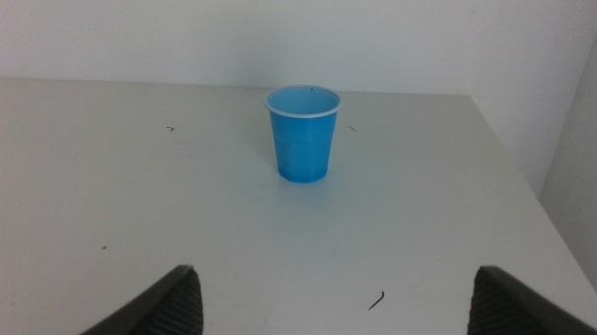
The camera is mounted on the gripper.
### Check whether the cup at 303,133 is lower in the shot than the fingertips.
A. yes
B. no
B

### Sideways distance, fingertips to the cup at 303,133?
19 mm left

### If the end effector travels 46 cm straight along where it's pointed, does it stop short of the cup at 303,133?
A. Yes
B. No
B

